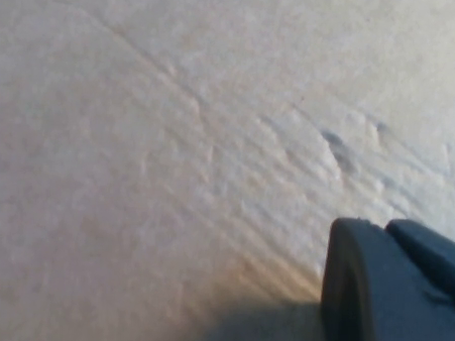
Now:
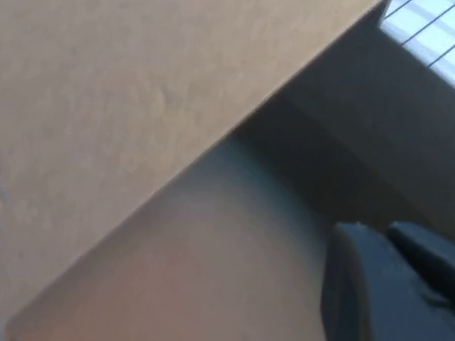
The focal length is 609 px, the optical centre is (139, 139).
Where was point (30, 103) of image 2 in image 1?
[39, 146]
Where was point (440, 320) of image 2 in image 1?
on the gripper
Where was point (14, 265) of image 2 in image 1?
out of view
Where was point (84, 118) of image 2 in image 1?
[173, 191]
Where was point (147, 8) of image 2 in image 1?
out of view
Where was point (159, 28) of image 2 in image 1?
out of view
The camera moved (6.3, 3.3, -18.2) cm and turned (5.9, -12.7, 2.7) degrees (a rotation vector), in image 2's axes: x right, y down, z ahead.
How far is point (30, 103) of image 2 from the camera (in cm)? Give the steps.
Same point in image 1: (39, 146)
Lens distortion: small
With the camera's turn undone = (39, 146) rotated by (-5.9, 12.7, -2.7) degrees = (177, 210)
Parallax in x = 177 - 30 = 147 px
Pixels from centre = 177 - 139 = 38 px
Depth = (focal length * move right - pixels from centre * move ahead) / parallax = (609 * 6.3 - 38 * (-18.2)) / 147 = (3836.7 - (-691.6)) / 147 = 4528.3 / 147 = 30.8 cm
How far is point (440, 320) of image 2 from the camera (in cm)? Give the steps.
Same point in image 1: it moves with the camera, so can't triangulate
Estimated depth: about 8.0 cm
